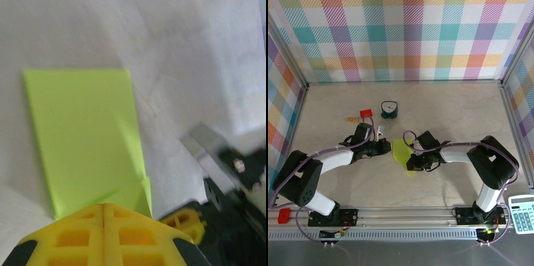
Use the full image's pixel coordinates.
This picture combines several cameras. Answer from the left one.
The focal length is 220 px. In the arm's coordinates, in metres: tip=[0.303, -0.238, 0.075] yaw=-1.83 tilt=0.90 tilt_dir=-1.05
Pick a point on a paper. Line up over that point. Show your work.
Paper: at (85, 133)
Going straight down, the gripper lands at: (42, 199)
Error right in the image: about 0.031 m
Error up in the image: about 0.043 m
Image right, in the arm's axes = (cos(yaw), sin(yaw)) = (cos(-1.83), sin(-1.83)) = (-0.256, -0.967)
Image up, in the arm's axes = (-sin(yaw), cos(yaw)) = (0.967, -0.256)
Move = error right * image right + error up * image up = 0.031 * (-0.256, -0.967) + 0.043 * (0.967, -0.256) = (0.034, -0.041) m
Goal = tip + move = (0.303, -0.238) + (0.034, -0.041) = (0.337, -0.279) m
Distance to move = sqrt(0.034^2 + (-0.041)^2) = 0.053 m
Already lined up (within 0.02 m)? 0.053 >= 0.02, so no
